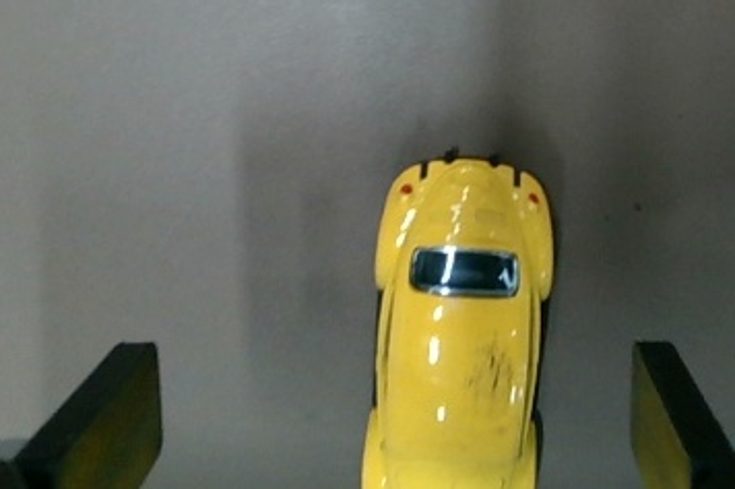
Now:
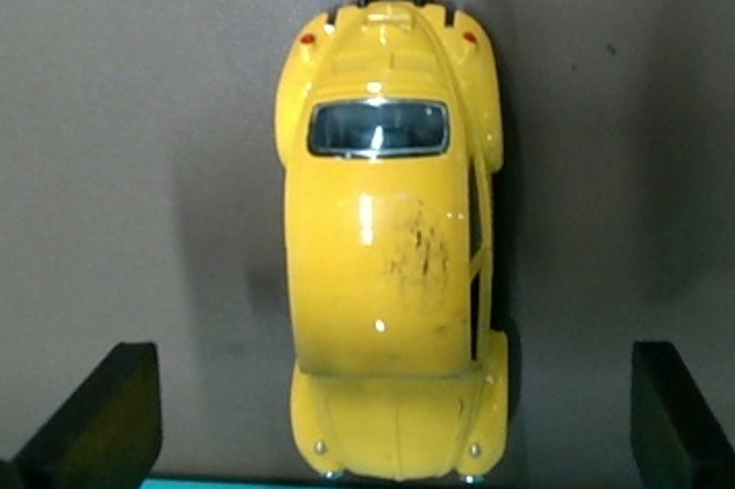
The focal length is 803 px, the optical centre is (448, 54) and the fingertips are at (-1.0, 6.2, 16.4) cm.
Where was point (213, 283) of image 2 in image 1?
[297, 362]
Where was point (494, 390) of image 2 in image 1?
[526, 469]
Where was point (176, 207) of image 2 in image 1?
[276, 301]
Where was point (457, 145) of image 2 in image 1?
[523, 288]
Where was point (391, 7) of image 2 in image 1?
[472, 166]
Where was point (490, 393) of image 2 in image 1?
[523, 471]
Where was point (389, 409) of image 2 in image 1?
[446, 484]
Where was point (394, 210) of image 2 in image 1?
[475, 338]
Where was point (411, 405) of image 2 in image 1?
[464, 482]
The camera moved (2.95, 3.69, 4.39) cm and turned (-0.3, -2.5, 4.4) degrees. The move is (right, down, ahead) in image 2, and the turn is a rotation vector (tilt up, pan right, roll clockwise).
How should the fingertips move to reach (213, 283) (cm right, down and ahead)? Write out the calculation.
Match in image 1: (297, 362)
Lens distortion: small
Corrected for the turn = (297, 362) rotated by (0.3, 2.5, -4.4) degrees = (357, 364)
Shift in x = 357 - 213 = 144 px
Pixels from centre = 357 - 448 = -91 px
Depth = (focal length * move right - pixels from centre * move ahead) / shift = (803 * 2.95 - (-91) * 4.39) / 144 = (2368.85 - (-399.49)) / 144 = 2768.34 / 144 = 19.2 cm
Right of the camera = (x - centre x) * depth / focal length = (213 - 448) * 19.2 / 803 = -5.6 cm
Down from the camera = (y - centre y) * depth / focal length = (283 - 54) * 19.2 / 803 = 5.5 cm
Offset = (right, down, depth) - fingertips = (-5.6, 5.5, 19.2) - (-1.0, 6.2, 16.4) = (-4.6, -0.7, 2.8) cm
Between the fingers? no
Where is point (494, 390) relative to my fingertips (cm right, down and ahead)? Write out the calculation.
Match in image 1: (526, 469)
Lens distortion: small
Corrected for the turn = (526, 469) rotated by (0.3, 2.5, -4.4) degrees = (593, 458)
Shift in x = 593 - 494 = 99 px
Pixels from centre = 593 - 448 = 145 px
Depth = (focal length * move right - pixels from centre * move ahead) / shift = (803 * 2.95 - 145 * 4.39) / 99 = (2368.85 - 636.55) / 99 = 1732.3 / 99 = 17.5 cm
Right of the camera = (x - centre x) * depth / focal length = (494 - 448) * 17.5 / 803 = 1.0 cm
Down from the camera = (y - centre y) * depth / focal length = (390 - 54) * 17.5 / 803 = 7.3 cm
Offset = (right, down, depth) - fingertips = (1.0, 7.3, 17.5) - (-1.0, 6.2, 16.4) = (2.0, 1.1, 1.1) cm
Between the fingers? maybe
